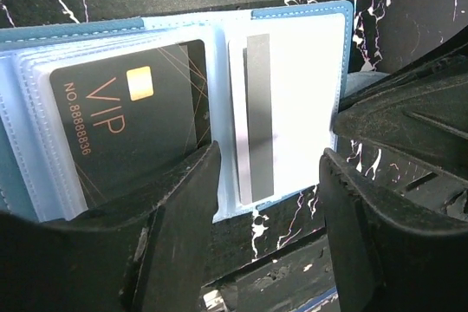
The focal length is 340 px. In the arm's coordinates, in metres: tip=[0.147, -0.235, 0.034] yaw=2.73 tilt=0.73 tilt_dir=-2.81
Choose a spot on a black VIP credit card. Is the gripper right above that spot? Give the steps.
Black VIP credit card: pixel (133, 109)
Spot straight below the gripper: (254, 145)
Gap right in the picture: about -0.049 m
Gap up in the picture: about 0.030 m
Picture right, in the arm's axes = (cos(yaw), sin(yaw)) = (cos(2.73), sin(2.73)) = (-0.916, 0.400)
Picture up, in the arm's axes = (-sin(yaw), cos(yaw)) = (-0.400, -0.916)
Move = gap right * picture right + gap up * picture up = -0.049 * (-0.916, 0.400) + 0.030 * (-0.400, -0.916) = (0.033, -0.047) m
New position = tip + move = (0.147, -0.235) + (0.033, -0.047) = (0.180, -0.282) m
Distance to move = sqrt(0.033^2 + (-0.047)^2) = 0.057 m
Lined up (within 0.02 m)? 0.057 >= 0.02, so no
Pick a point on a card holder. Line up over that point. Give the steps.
Card holder: pixel (141, 74)
Spot straight below the gripper: (254, 145)
Gap right in the picture: about -0.044 m
Gap up in the picture: about 0.042 m
Picture right, in the arm's axes = (cos(yaw), sin(yaw)) = (cos(2.73), sin(2.73)) = (-0.916, 0.400)
Picture up, in the arm's axes = (-sin(yaw), cos(yaw)) = (-0.400, -0.916)
Move = gap right * picture right + gap up * picture up = -0.044 * (-0.916, 0.400) + 0.042 * (-0.400, -0.916) = (0.024, -0.056) m
New position = tip + move = (0.147, -0.235) + (0.024, -0.056) = (0.171, -0.291) m
Distance to move = sqrt(0.024^2 + (-0.056)^2) = 0.061 m
Lined up to begin with (within 0.02 m)? 0.061 >= 0.02, so no
